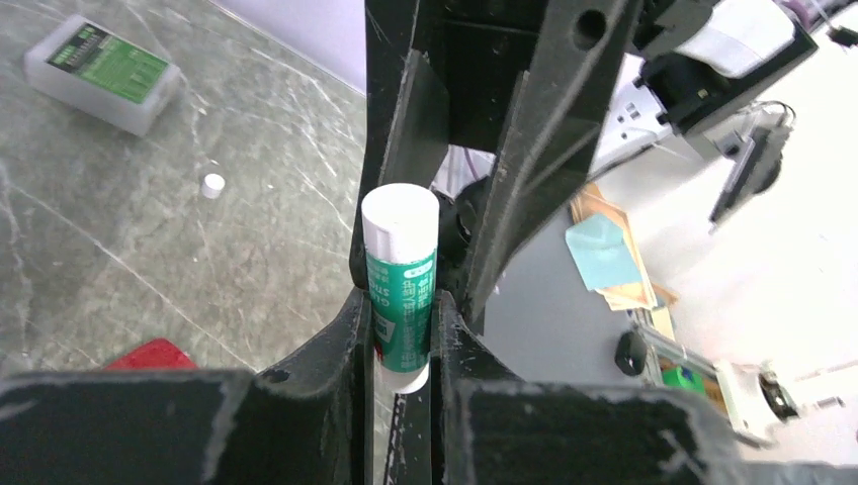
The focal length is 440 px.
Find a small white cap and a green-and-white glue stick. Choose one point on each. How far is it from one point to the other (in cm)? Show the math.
Small white cap: pixel (212, 185), depth ~ 47.1 cm
Green-and-white glue stick: pixel (402, 273), depth ~ 11.0 cm
Gap in the image plane ~ 23.8 cm
Depth gap = 47.1 - 11.0 = 36.1 cm
Distance = sqrt(gap in the image plane**2 + depth gap**2) = sqrt(23.8**2 + 36.1**2) = 43.2 cm
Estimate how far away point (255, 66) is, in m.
0.62
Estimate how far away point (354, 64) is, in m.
0.74
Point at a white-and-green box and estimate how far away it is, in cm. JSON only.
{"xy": [101, 69], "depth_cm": 43.2}
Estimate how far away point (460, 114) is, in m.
0.17
